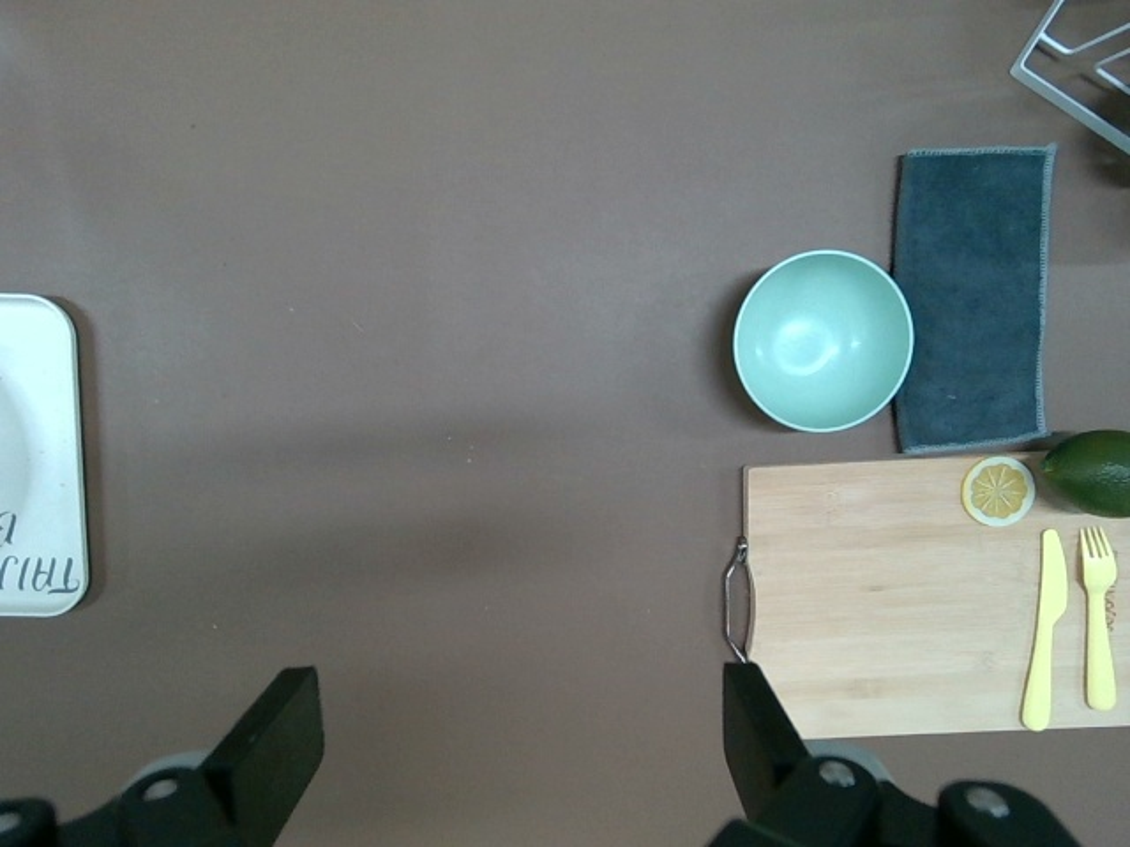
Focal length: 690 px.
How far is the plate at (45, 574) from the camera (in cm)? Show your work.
Actual size ≈ 26.3 cm
Edges: (44, 299), (44, 614)
Size in pixels = 614 - 299 = 315 px
Depth = focal length · actual size / size in pixels = 690 · 26.3 / 315 = 57.6 cm
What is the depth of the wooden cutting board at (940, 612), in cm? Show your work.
Actual size ≈ 23.5 cm
Edges: (934, 457), (945, 730)
Size in pixels = √((945 - 934)² + (730 - 457)²) = 273 px
Depth = focal length · actual size / size in pixels = 690 · 23.5 / 273 = 59.4 cm
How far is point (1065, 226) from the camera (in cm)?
54.3
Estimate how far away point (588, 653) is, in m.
0.58
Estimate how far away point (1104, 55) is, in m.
0.53
